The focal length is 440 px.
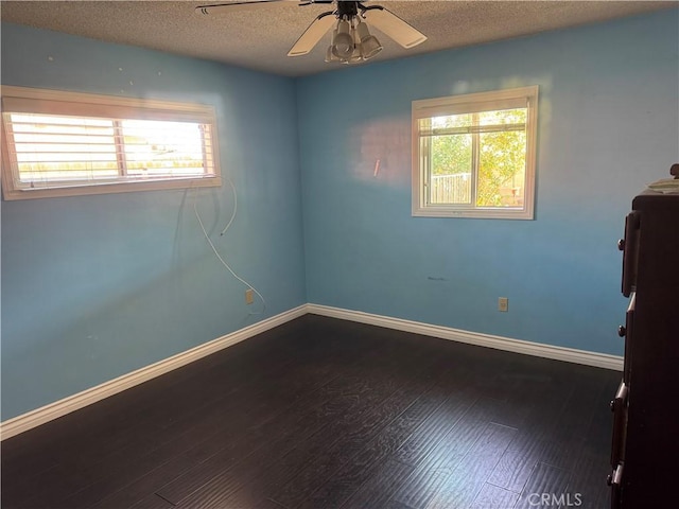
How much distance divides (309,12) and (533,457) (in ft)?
8.70

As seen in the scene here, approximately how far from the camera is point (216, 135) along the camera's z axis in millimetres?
3596

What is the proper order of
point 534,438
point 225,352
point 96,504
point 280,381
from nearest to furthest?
point 96,504
point 534,438
point 280,381
point 225,352

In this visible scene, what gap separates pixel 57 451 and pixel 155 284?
1.23m

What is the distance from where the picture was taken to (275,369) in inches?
131

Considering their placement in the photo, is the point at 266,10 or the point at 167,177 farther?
the point at 167,177

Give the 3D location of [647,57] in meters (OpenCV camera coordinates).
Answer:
(1.92, -1.23, 2.74)

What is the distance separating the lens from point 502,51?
320 cm

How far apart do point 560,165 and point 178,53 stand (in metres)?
2.88

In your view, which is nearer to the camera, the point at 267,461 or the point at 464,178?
the point at 267,461

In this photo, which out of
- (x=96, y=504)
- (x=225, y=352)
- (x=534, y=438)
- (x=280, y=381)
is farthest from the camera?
(x=225, y=352)

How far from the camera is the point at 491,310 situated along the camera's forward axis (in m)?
3.57

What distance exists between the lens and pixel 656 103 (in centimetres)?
274

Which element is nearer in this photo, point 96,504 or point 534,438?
point 96,504

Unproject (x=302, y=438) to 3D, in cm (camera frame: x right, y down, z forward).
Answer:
(-20, 102, 244)

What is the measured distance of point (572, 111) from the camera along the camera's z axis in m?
3.02

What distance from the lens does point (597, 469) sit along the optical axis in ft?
6.92

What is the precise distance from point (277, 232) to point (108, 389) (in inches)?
77.0

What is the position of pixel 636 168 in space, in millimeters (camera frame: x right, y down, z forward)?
(1929, -562, 2855)

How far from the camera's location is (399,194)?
3.88m

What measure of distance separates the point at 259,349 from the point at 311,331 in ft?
1.87

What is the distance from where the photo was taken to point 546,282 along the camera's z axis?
3287mm

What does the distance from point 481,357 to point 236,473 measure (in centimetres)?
205
